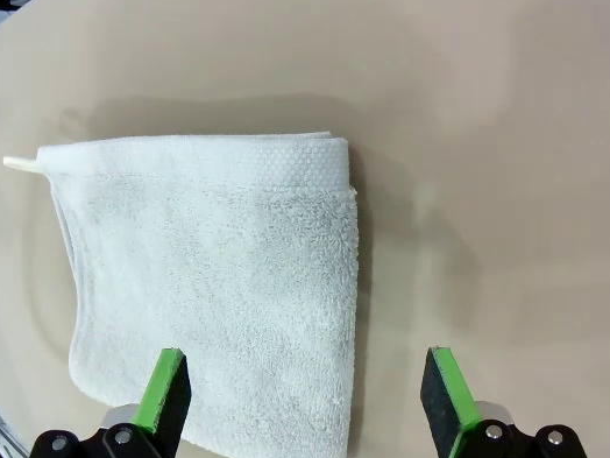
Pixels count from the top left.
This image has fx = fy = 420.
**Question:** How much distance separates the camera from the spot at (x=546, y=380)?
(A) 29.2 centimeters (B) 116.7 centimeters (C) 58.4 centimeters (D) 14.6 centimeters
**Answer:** (D) 14.6 centimeters

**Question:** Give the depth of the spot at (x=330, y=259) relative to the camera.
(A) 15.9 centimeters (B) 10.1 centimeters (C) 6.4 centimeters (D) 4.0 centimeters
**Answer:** (A) 15.9 centimeters

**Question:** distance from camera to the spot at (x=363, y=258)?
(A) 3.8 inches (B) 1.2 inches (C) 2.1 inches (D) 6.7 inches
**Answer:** (D) 6.7 inches

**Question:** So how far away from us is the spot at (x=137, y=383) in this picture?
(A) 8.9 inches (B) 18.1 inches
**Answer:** (A) 8.9 inches

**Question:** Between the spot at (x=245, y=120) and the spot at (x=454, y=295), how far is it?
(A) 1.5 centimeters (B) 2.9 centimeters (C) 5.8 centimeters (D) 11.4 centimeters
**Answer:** (D) 11.4 centimeters

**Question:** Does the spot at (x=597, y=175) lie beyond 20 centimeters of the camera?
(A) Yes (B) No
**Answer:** (B) No

